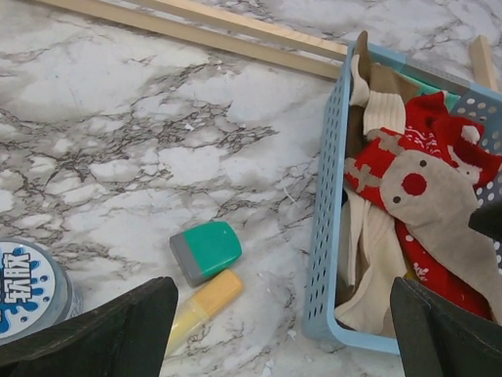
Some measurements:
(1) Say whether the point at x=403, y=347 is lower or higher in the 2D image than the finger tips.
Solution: Lower
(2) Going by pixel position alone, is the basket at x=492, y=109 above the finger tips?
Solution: Yes
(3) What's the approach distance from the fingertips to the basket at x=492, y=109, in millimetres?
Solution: ~305 mm
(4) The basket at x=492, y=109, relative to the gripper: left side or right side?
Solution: Right
